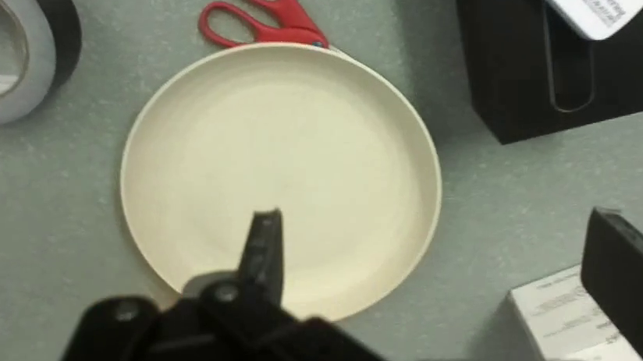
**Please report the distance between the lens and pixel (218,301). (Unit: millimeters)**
Approximately 114 mm.

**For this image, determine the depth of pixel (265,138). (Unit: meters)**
That's 0.460 m.

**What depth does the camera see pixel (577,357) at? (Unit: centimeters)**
Roughly 46.2 cm.

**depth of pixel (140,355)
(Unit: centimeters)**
I'd estimate 10.0 cm.

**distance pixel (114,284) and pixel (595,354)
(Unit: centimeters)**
They're about 41.4 cm apart.

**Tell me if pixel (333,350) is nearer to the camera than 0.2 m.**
Yes.

